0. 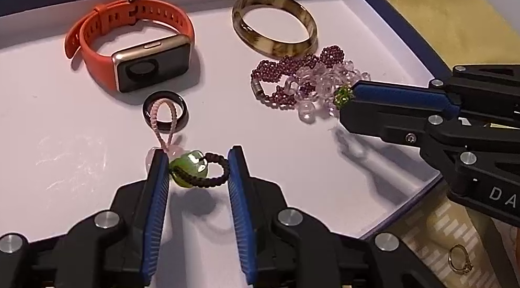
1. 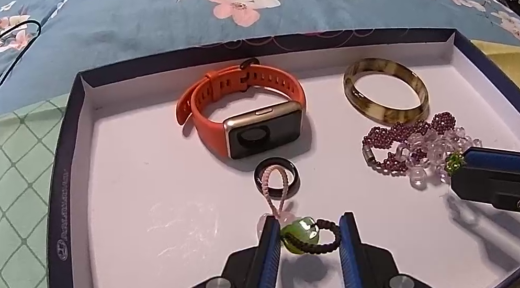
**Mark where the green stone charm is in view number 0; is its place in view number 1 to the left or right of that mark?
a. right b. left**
a

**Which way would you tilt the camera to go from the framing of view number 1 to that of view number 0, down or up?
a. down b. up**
a

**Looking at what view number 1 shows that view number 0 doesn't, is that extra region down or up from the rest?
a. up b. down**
a

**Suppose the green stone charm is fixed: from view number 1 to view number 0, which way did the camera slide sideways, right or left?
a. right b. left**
a

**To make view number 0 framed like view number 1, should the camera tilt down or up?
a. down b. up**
b

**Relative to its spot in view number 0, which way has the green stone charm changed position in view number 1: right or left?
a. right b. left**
a

